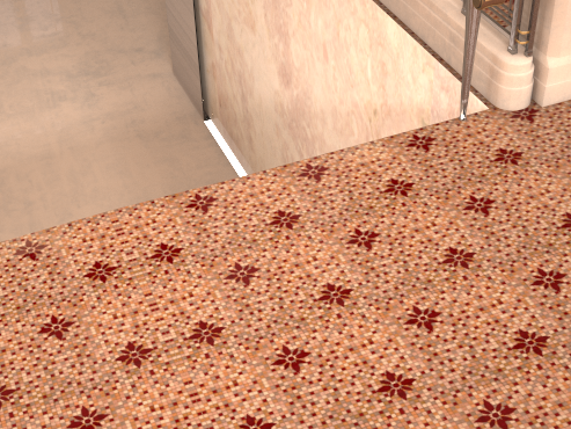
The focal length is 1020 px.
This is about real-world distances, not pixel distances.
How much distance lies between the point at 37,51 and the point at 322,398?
9.10m

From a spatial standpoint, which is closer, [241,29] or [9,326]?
[9,326]

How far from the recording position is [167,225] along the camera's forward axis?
4.66 metres

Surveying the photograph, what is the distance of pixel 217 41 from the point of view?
31.8 ft

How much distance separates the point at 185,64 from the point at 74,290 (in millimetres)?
6725

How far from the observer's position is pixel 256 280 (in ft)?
14.3

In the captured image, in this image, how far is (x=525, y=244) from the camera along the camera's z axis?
4.50 m

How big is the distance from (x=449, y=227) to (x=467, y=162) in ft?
1.62

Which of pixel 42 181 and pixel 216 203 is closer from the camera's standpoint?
pixel 216 203

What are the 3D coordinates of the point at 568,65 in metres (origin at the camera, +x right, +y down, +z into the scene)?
(1.37, -0.72, 5.22)

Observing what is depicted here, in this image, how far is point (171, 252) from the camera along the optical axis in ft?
14.8

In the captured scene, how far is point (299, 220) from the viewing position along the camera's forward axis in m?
4.66

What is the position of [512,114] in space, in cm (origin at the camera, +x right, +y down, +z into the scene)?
(112, -49, 527)

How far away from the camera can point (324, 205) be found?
474cm

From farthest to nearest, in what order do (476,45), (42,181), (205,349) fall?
(42,181) > (476,45) > (205,349)

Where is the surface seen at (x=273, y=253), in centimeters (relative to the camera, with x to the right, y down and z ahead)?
(-5, 17, 449)

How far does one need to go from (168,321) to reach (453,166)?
1.63 metres

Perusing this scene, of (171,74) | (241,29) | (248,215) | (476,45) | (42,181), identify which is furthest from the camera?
(171,74)

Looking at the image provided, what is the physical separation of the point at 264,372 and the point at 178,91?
7.58 meters

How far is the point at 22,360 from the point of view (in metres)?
4.02

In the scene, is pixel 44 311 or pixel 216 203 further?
pixel 216 203

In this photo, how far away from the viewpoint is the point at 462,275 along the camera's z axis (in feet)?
14.3

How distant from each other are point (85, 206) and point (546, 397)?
6.50 meters
